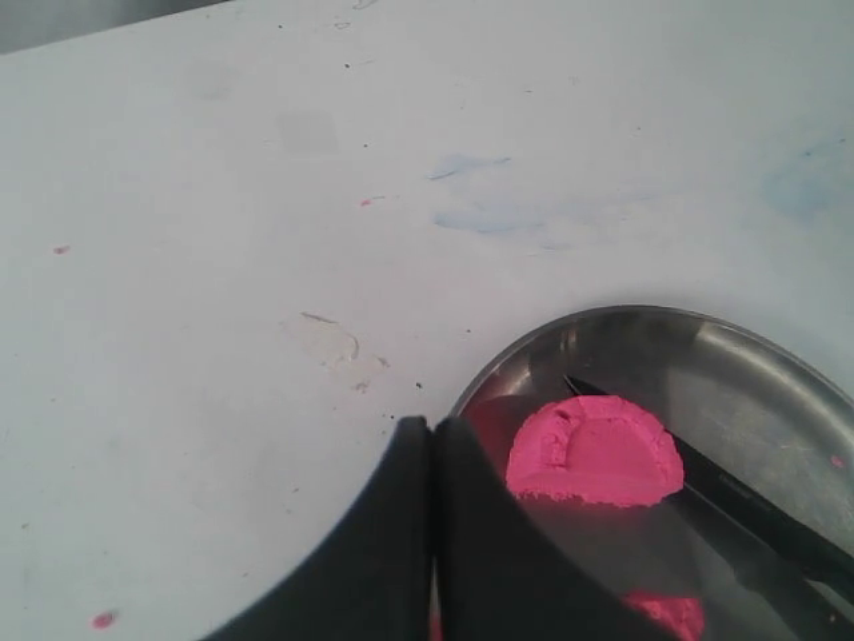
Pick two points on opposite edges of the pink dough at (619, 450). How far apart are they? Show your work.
Real span ≈ 6.9 cm
Opposite edges: (514, 440), (679, 457)
Span in pixels = √((679 − 514)² + (457 − 440)²) = 166 px
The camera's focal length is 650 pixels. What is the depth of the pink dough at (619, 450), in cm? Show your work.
Distance = focal length × real span / span in pixels = 650 × 6.9 / 166 = 27.0 cm
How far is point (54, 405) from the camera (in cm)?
26.8
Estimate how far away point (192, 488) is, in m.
0.263
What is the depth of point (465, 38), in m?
0.446
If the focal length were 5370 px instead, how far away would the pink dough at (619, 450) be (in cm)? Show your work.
Distance = focal length × real span / span in pixels = 5370 × 6.9 / 166 = 223.2 cm
